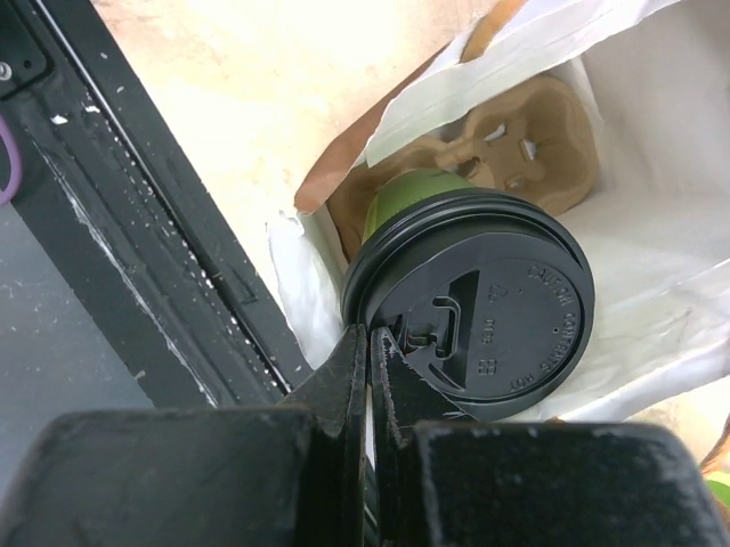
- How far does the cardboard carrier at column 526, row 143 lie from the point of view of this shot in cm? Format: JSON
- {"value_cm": 37.6}
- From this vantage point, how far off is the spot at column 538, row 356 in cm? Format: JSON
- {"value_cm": 15.2}
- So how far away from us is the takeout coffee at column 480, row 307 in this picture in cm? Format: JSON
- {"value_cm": 14.3}
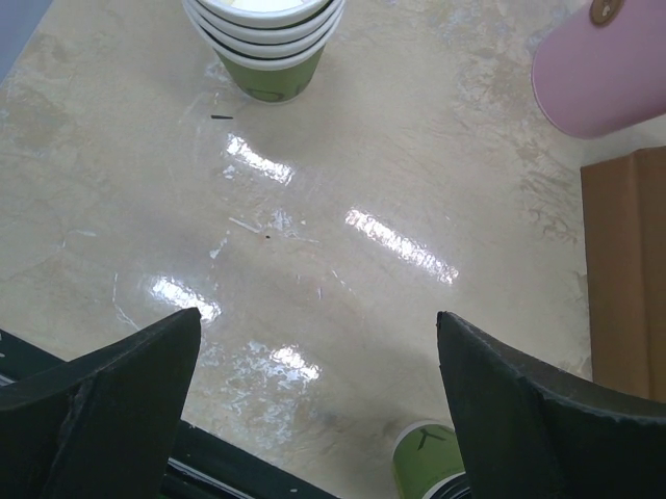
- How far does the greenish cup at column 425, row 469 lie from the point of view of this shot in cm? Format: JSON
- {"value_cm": 26.7}
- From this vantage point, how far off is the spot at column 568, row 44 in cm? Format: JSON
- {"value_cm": 30.1}
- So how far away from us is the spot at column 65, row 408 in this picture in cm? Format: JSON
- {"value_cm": 7.4}
